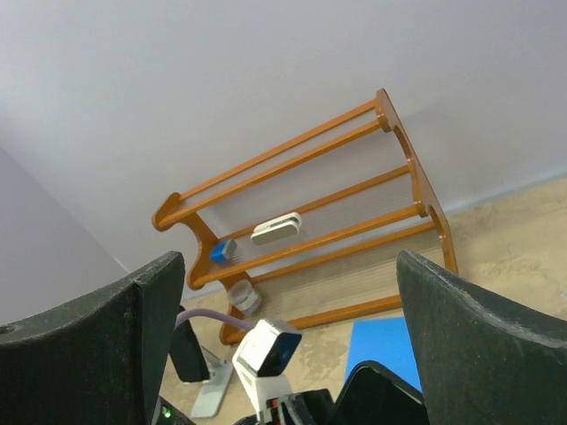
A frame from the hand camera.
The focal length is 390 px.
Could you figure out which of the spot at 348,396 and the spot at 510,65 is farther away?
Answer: spot at 510,65
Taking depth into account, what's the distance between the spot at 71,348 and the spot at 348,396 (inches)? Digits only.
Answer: 10
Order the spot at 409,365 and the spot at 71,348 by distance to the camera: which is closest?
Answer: spot at 71,348
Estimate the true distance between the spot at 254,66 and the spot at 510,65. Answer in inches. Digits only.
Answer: 17
